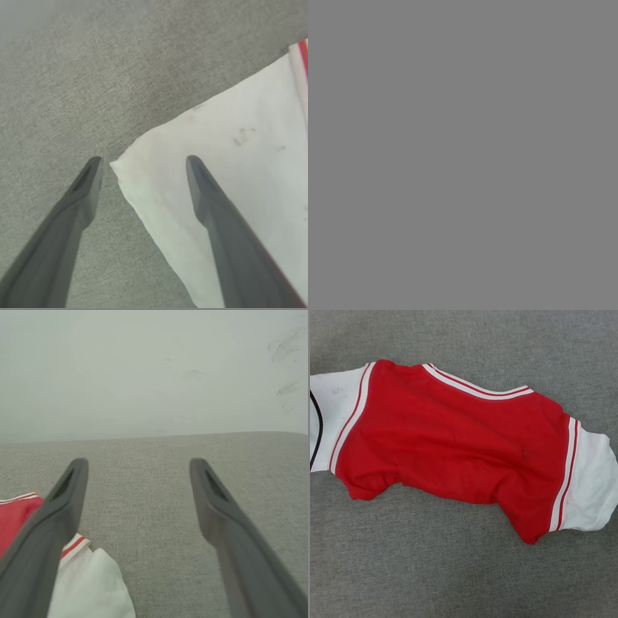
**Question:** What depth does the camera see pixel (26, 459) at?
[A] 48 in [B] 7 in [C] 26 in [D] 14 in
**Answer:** D

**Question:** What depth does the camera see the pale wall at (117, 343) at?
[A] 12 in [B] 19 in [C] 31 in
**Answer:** B

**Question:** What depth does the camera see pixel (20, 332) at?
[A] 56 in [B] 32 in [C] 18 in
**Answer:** C

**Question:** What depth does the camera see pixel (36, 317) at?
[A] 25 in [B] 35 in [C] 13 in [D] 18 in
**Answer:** D

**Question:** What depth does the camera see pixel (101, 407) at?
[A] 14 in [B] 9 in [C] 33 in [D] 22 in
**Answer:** D

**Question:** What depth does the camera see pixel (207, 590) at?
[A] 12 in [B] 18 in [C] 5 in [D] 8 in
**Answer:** D

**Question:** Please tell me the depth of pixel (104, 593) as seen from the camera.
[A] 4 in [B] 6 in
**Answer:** B

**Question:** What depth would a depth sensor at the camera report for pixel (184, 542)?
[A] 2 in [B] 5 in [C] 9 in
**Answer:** C

